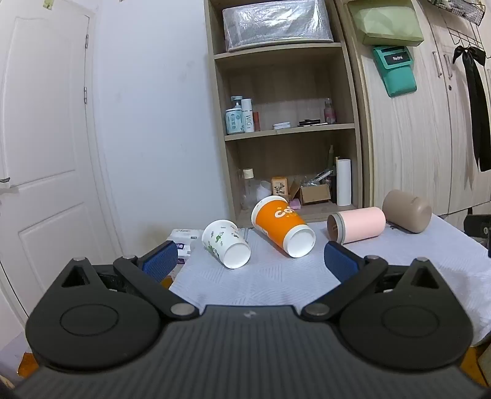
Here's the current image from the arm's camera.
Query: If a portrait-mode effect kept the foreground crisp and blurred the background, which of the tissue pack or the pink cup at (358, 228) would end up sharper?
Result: the pink cup
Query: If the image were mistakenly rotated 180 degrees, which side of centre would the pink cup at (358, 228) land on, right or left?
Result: left
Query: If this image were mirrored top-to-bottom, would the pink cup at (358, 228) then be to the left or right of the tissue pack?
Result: right
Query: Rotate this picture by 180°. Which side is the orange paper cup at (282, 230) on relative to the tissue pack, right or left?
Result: left
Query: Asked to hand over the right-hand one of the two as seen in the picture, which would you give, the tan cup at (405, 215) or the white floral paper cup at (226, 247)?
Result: the tan cup
